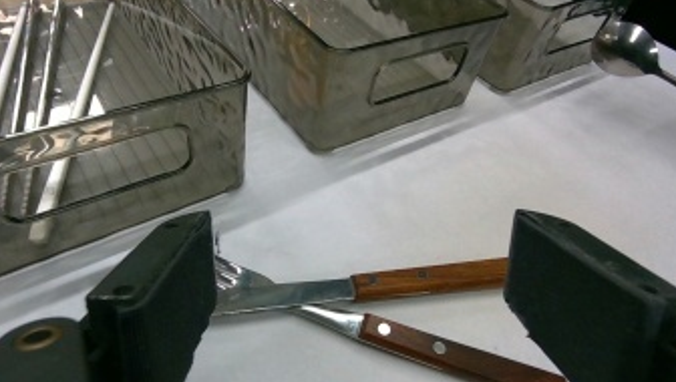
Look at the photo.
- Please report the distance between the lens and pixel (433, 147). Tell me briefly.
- 31.5 cm.
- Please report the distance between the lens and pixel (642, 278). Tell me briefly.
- 7.0 cm.
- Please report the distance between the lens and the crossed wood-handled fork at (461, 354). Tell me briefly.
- 19.7 cm.
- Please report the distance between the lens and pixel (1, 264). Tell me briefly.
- 19.1 cm.
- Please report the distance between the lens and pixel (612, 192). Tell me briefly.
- 31.4 cm.
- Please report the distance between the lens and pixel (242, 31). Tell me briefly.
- 31.2 cm.
